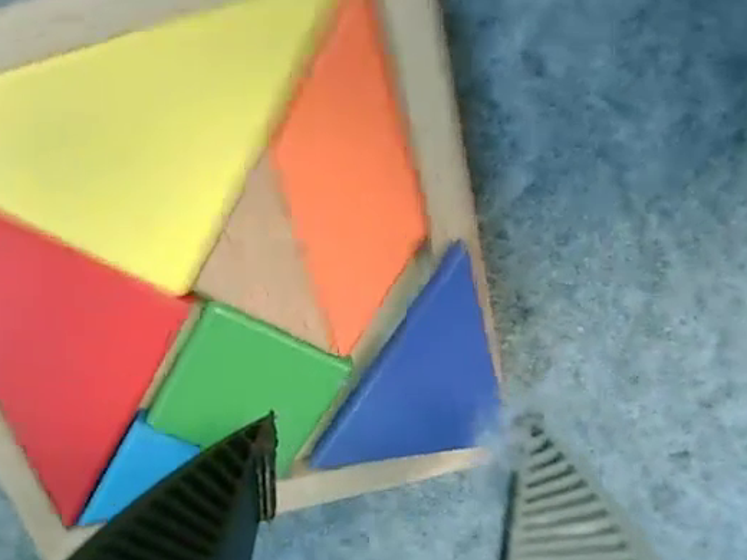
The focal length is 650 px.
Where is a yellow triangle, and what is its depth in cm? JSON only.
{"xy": [121, 144], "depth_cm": 11.9}
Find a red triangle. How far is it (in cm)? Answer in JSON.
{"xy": [66, 338], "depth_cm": 13.7}
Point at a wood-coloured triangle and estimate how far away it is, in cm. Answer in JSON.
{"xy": [252, 272], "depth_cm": 13.2}
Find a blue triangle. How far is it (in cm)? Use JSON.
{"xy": [424, 398], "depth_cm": 15.1}
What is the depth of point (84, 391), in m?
0.144
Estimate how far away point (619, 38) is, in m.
0.124
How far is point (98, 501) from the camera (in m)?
0.158
